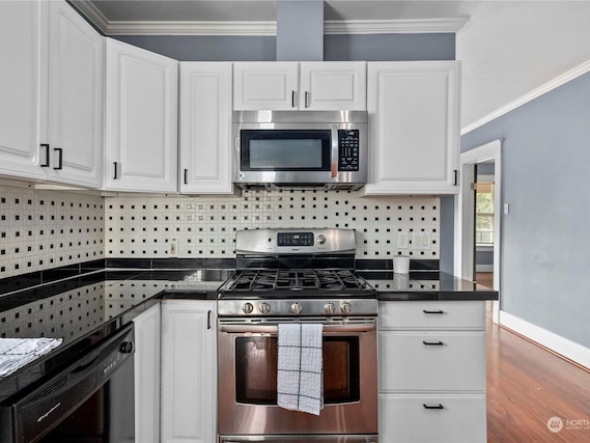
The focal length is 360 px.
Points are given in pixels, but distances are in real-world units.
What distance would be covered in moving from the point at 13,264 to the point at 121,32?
1.60 meters

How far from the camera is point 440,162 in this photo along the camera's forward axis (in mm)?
2018

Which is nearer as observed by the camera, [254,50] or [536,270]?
[254,50]

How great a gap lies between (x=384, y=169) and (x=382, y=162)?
0.04 metres

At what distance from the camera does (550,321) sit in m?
3.52

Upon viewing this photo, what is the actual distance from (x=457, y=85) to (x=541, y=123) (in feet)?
7.70

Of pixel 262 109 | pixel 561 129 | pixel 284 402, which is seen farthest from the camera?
pixel 561 129

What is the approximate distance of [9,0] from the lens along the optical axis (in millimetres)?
1203

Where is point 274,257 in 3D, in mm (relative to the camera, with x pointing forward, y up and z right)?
(2257, -229, -131)

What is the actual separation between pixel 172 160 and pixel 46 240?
76 centimetres

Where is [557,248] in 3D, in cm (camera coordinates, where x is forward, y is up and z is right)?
(346, -26, 252)

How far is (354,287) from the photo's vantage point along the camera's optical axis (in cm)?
173

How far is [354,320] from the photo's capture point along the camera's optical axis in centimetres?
166

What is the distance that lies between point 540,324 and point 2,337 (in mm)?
4298

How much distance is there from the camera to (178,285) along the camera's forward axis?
1821mm

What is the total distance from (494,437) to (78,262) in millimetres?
2598

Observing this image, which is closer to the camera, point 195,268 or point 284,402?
point 284,402

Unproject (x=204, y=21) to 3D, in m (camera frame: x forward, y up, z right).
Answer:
(2.30, 1.29, -0.58)

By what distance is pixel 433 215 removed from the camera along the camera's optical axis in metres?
2.33

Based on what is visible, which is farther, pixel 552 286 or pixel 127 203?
pixel 552 286

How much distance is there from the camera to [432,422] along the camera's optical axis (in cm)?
171

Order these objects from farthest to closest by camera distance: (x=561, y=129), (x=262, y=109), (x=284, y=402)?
(x=561, y=129), (x=262, y=109), (x=284, y=402)

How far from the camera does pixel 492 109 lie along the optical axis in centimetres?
442
